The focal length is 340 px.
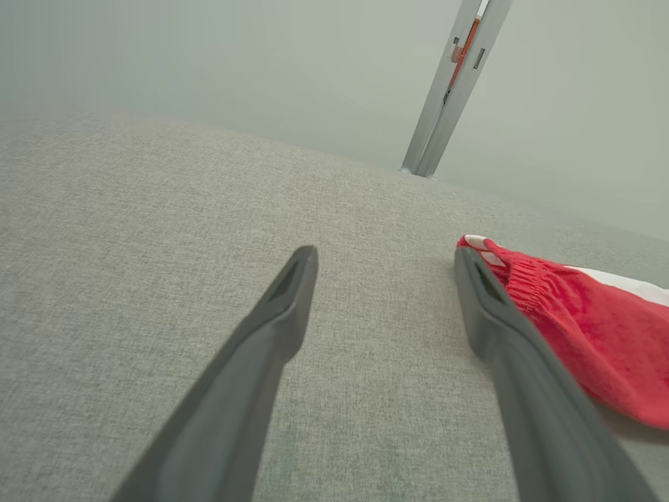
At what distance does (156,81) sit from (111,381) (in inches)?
25.00

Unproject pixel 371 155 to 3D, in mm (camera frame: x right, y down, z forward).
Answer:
(78, -200, 695)

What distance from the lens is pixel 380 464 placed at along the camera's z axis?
0.16 m

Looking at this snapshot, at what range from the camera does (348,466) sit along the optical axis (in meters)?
0.16

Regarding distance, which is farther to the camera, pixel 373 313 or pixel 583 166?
pixel 583 166

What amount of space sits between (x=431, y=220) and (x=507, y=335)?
0.26m

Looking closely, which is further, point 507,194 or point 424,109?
point 507,194

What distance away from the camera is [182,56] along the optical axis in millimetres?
603

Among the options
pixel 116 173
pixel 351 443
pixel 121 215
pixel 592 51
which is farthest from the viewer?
pixel 592 51

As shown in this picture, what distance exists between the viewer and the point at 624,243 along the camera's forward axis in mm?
402

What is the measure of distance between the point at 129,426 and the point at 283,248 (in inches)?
5.17

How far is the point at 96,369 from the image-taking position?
0.17 metres

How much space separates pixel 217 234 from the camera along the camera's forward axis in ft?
0.80

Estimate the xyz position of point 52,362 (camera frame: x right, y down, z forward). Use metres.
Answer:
(-0.128, 0.051, 0.167)

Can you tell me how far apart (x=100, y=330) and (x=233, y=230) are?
0.10 meters

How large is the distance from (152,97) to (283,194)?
0.52m

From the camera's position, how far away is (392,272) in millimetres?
251

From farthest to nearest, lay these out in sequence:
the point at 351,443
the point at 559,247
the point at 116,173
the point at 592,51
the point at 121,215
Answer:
the point at 592,51 → the point at 559,247 → the point at 116,173 → the point at 121,215 → the point at 351,443

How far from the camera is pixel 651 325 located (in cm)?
20.4

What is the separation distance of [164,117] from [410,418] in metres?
0.38

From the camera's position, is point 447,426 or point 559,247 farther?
point 559,247

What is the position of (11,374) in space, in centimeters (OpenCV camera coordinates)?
(-14.2, 5.4, 16.0)

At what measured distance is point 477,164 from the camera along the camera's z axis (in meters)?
0.69
